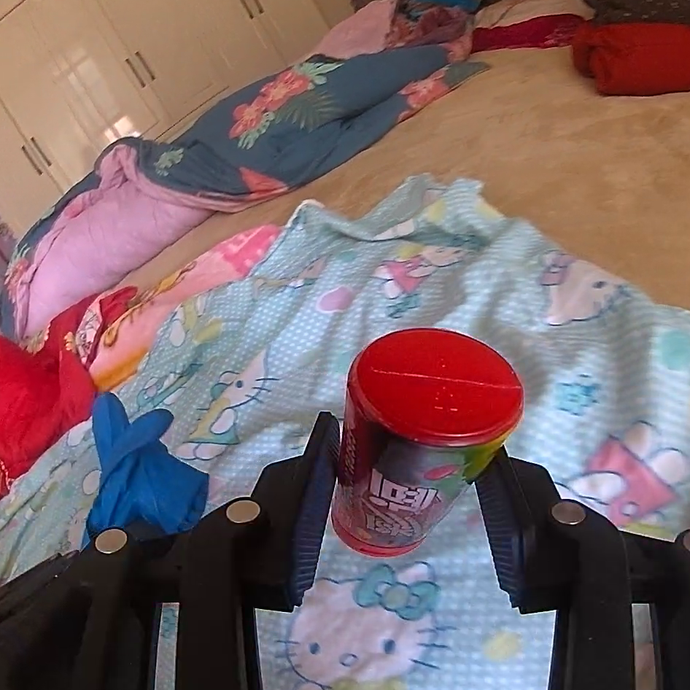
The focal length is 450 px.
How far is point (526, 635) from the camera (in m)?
0.16
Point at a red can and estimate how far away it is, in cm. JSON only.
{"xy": [435, 402], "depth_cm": 8.5}
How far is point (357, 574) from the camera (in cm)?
22.2
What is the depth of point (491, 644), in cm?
16.6
